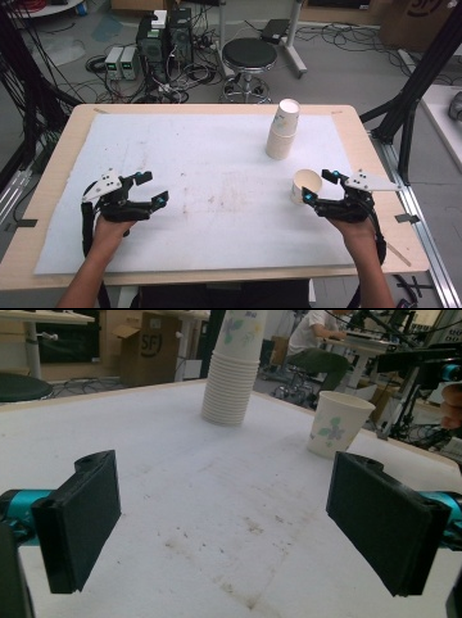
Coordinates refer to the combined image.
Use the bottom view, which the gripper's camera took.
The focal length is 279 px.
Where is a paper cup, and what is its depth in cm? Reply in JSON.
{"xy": [339, 424], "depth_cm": 36.3}
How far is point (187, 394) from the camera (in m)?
0.562
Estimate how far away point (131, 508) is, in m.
0.230
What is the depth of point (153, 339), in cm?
230.8
